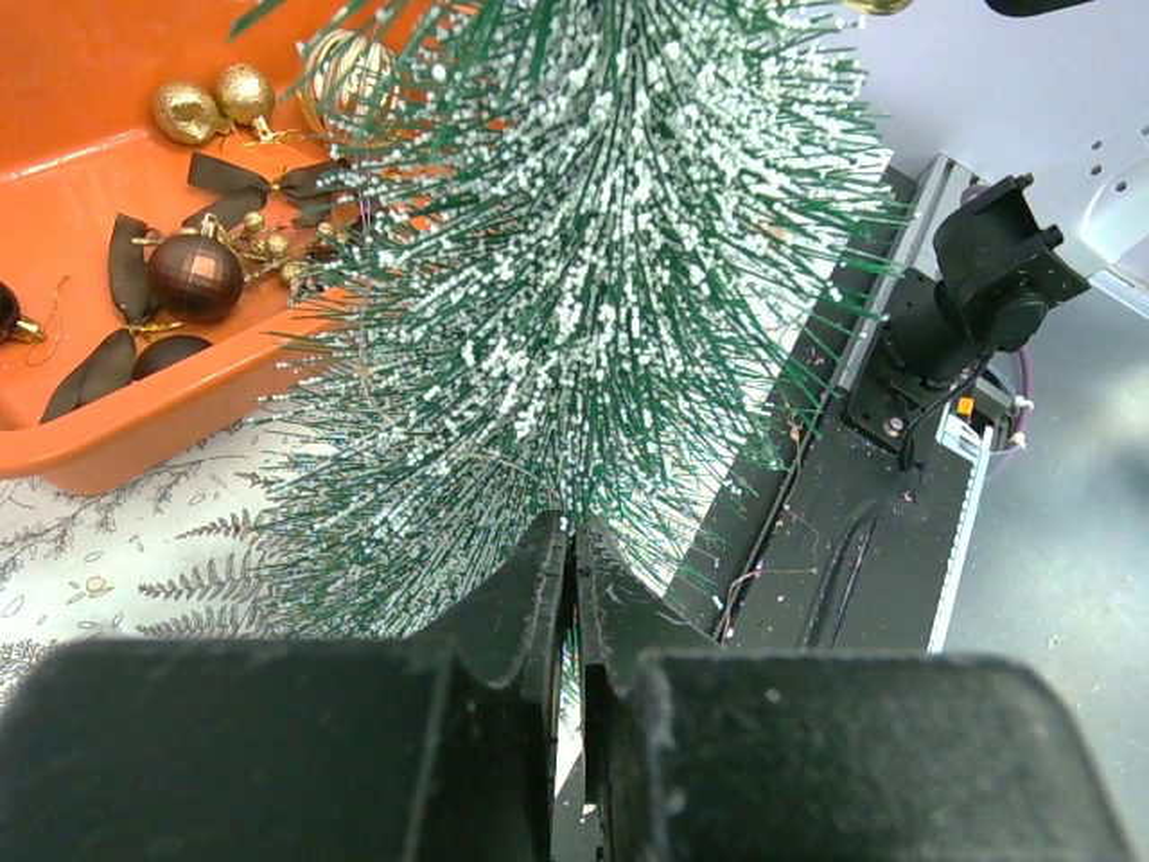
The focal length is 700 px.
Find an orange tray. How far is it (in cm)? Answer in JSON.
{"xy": [85, 160], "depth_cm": 43.4}
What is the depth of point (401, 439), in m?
0.15
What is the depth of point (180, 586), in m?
0.34
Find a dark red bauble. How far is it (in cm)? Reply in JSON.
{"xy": [192, 270], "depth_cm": 37.4}
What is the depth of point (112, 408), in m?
0.27
